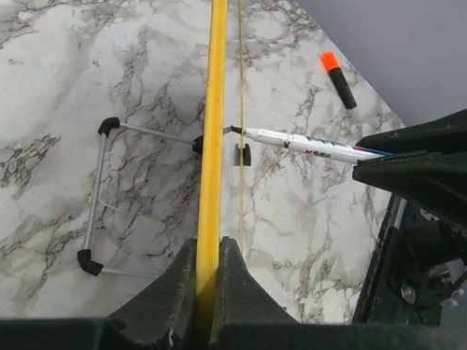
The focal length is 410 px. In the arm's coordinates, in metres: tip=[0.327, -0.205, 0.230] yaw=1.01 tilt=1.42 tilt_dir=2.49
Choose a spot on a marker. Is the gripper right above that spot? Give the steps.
Marker: pixel (298, 143)
Where the gripper would land: (69, 341)
Error right in the picture ≈ 0.064 m
Error up in the picture ≈ 0.083 m
Picture right, in the arm's axes = (cos(yaw), sin(yaw)) = (cos(1.01), sin(1.01)) = (0.532, 0.847)
Picture up, in the arm's axes = (-sin(yaw), cos(yaw)) = (-0.847, 0.532)
Move = error right × picture right + error up × picture up = 0.064 × (0.532, 0.847) + 0.083 × (-0.847, 0.532) = (-0.036, 0.098) m
New position = tip + move = (0.327, -0.205) + (-0.036, 0.098) = (0.291, -0.107) m
Distance to move = √((-0.036)² + 0.098²) = 0.104 m
Lined up (within 0.02 m)? 0.104 ≥ 0.02, so no
